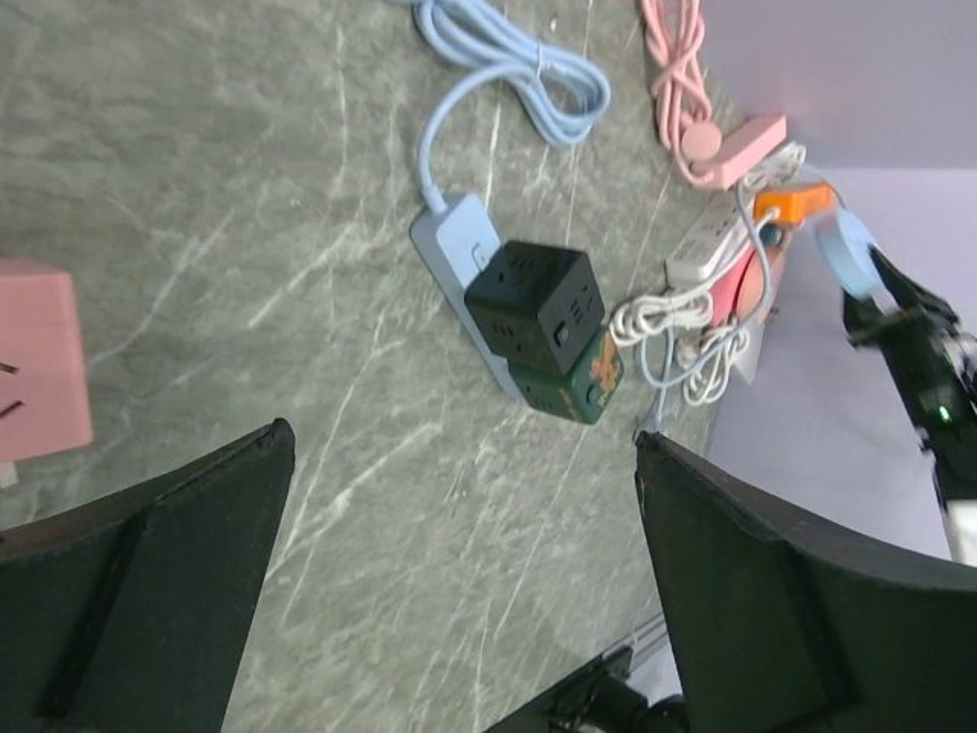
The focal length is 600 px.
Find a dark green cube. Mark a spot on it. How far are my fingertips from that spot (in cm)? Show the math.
Where the fingertips would meet: pixel (462, 441), depth ≈ 14.9 cm
Dark green cube: pixel (577, 396), depth ≈ 40.1 cm
Forward = object depth - fingertip depth = 40.1 - 14.9 = 25.2 cm
Right of the fingertips ≈ 6.7 cm
Down from the fingertips ≈ 0.0 cm
Total distance = √(forward² + right² + down²) = √(25.2² + 6.7² + 0.0²) = 26.1 cm
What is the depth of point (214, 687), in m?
0.109
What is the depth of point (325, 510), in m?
0.366
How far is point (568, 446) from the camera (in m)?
0.580
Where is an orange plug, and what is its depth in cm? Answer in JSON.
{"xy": [799, 202], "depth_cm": 68.5}
